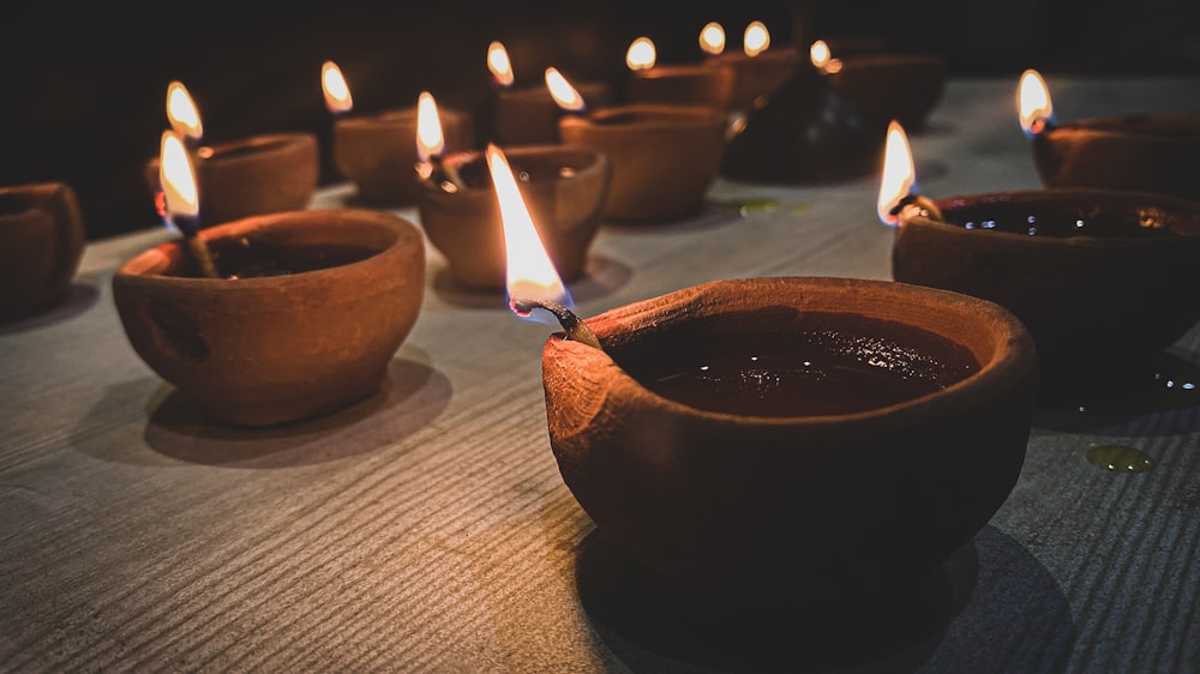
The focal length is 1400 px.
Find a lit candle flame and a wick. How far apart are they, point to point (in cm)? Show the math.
Lit candle flame: at (522, 246), depth ~ 23.0 cm
Wick: at (563, 319), depth ~ 21.9 cm
Gap across the image ~ 1.4 cm
Depth gap = 23.0 - 21.9 = 1.1 cm
Straight-line distance = sqrt(gap across the image**2 + depth gap**2) = sqrt(1.4**2 + 1.1**2) = 1.8 cm
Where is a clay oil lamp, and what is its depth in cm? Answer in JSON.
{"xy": [784, 428], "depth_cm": 18.7}
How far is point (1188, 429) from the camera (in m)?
0.268
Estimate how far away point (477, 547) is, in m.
0.243
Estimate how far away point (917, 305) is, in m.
0.228
